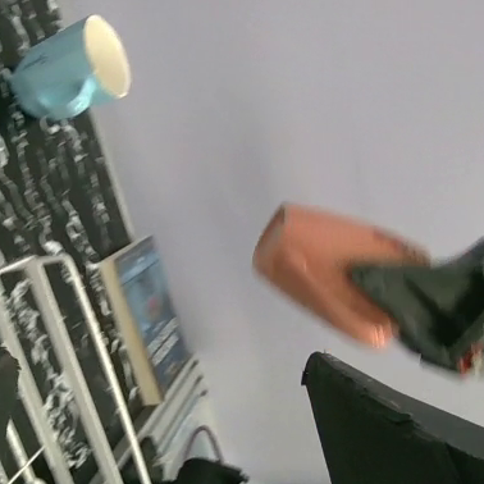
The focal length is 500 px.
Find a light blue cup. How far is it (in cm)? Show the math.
Location: (65, 67)
Endpoints: (14, 97), (123, 49)
Size in pixels = √((123 − 14)² + (97 − 49)²) = 119 px
True size ≈ 12.9 cm
Depth = focal length × true size ÷ size in pixels = 500 × 12.9 ÷ 119 = 54.2 cm
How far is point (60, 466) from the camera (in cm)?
45.1
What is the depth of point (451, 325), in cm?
31.5
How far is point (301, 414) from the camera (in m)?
0.840
